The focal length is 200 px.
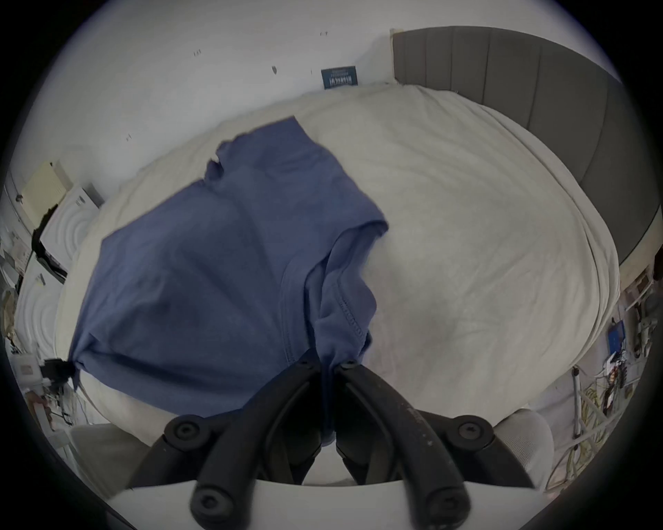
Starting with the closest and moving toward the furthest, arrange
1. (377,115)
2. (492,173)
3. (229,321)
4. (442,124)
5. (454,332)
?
1. (454,332)
2. (229,321)
3. (492,173)
4. (442,124)
5. (377,115)

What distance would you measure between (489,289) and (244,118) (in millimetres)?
866

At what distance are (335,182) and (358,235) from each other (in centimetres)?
8.2

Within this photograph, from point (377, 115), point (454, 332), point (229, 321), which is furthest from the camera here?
point (377, 115)

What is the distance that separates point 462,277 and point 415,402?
0.333ft

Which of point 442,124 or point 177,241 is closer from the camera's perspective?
point 177,241

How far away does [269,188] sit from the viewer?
0.706 feet

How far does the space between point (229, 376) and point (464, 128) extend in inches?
19.52

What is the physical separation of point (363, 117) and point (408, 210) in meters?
0.28

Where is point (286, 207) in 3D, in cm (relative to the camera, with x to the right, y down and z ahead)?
(-4.8, -6.2, 19.8)

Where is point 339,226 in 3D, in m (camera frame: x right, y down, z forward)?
(0.007, -0.034, 0.168)

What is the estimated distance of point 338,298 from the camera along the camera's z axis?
0.13 meters

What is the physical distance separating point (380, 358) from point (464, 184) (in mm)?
211

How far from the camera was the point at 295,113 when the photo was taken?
41.5 cm

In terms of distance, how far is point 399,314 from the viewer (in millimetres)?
134

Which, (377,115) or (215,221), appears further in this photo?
(377,115)

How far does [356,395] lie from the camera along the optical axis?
0.06 metres

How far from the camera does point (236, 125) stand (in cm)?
50.7

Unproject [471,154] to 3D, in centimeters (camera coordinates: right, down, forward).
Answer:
(20.9, -16.5, 21.2)

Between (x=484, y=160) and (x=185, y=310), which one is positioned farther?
(x=484, y=160)

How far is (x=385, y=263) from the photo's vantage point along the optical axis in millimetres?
153

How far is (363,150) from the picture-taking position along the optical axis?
0.25m

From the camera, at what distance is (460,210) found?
166 mm
